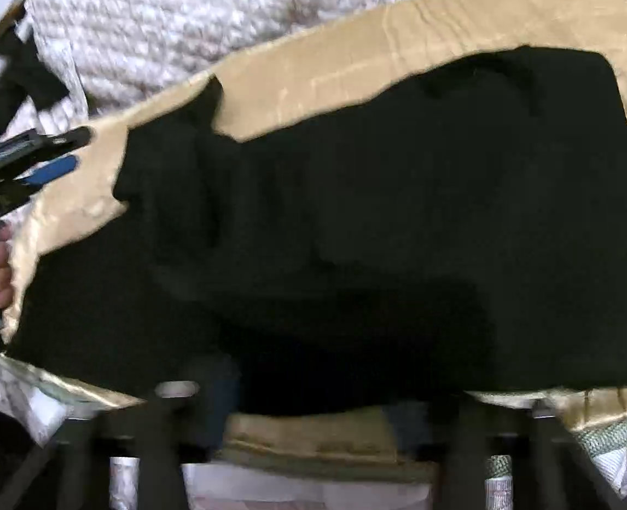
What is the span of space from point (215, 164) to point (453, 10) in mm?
300

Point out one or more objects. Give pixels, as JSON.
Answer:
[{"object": "black pants", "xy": [392, 227]}]

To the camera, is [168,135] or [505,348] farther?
[168,135]

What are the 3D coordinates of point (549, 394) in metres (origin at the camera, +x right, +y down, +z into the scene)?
(0.087, 0.052, 0.094)

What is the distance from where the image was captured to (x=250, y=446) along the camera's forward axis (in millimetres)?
136

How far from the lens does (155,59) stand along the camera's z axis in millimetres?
468

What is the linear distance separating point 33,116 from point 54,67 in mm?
114

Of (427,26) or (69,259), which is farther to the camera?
(69,259)

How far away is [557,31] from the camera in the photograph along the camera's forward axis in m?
0.180

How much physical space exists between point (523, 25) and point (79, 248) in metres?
0.520

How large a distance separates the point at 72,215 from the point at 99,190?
5.8cm

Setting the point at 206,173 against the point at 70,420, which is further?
the point at 206,173

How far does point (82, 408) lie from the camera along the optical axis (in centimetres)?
6.3

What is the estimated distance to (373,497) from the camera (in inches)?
4.35

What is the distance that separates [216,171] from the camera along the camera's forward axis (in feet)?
0.621

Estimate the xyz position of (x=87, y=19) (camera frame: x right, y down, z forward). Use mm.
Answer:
(-427, -438, 409)

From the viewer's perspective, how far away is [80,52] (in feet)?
1.468

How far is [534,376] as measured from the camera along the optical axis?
0.098m
